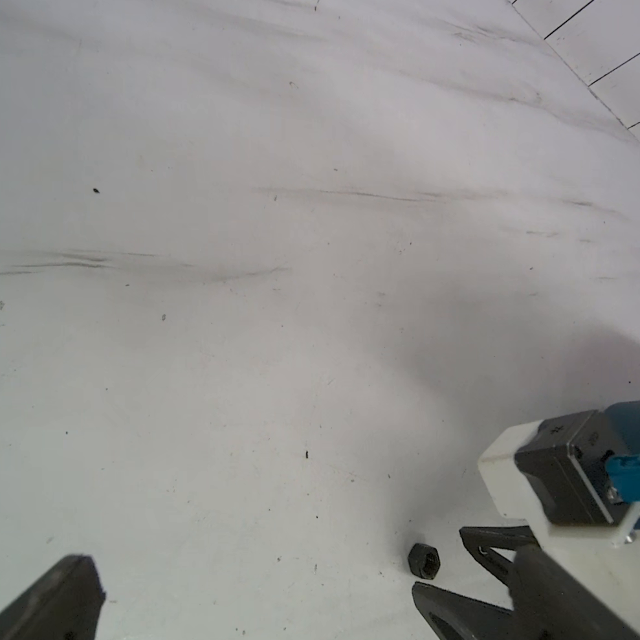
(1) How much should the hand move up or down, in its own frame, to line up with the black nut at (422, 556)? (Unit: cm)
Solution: down by 16.3 cm
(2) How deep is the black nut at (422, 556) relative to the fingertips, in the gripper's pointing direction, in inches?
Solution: 4.8 in
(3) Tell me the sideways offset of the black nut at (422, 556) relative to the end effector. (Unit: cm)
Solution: right by 8.9 cm
